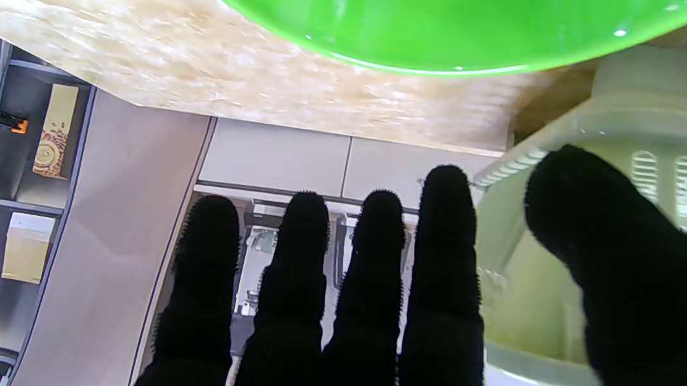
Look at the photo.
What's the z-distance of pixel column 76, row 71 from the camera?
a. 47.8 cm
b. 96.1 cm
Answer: a.
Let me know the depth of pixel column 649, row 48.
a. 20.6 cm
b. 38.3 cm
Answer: a.
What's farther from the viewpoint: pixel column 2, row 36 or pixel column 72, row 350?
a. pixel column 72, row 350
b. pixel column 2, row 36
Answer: a.
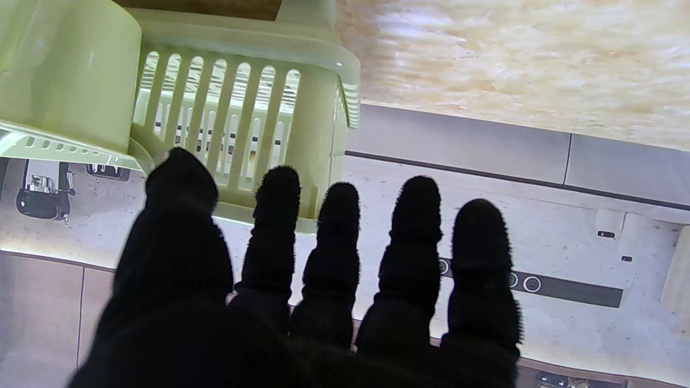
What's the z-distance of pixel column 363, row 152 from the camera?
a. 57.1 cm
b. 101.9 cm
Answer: a.
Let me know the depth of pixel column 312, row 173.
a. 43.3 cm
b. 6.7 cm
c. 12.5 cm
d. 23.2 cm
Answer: d.
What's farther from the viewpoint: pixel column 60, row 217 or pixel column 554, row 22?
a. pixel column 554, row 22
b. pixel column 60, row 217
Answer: b.
